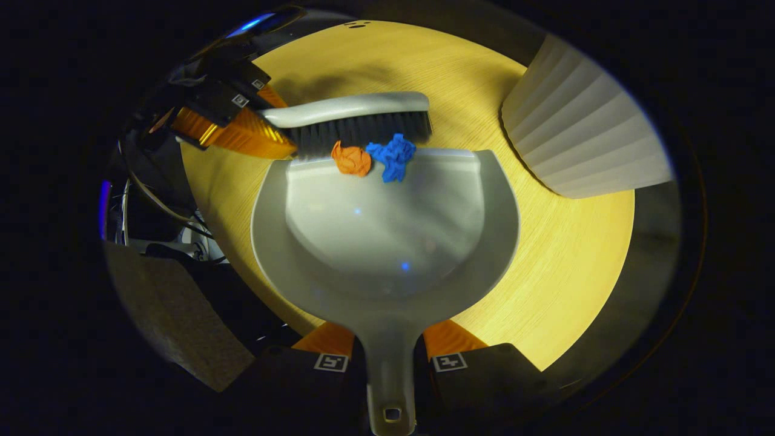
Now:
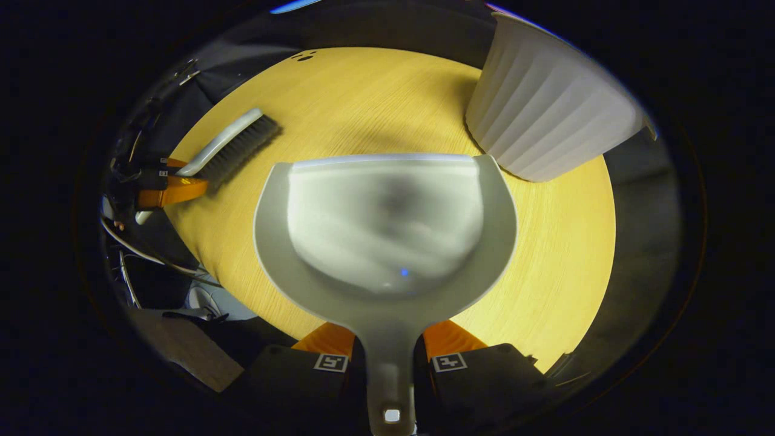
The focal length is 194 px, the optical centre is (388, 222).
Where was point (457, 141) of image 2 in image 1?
[485, 126]
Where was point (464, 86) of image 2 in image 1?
[509, 79]
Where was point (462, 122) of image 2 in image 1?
[497, 110]
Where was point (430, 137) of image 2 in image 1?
[456, 116]
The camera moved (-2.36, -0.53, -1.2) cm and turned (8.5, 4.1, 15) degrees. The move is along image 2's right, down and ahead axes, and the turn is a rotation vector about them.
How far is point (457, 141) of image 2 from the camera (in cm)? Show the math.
In image 1: (485, 126)
Lens distortion: too large to triangulate
Depth ≈ 23.2 cm
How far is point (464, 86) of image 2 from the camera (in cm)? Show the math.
In image 1: (509, 79)
Lens distortion: too large to triangulate
Depth ≈ 27.1 cm
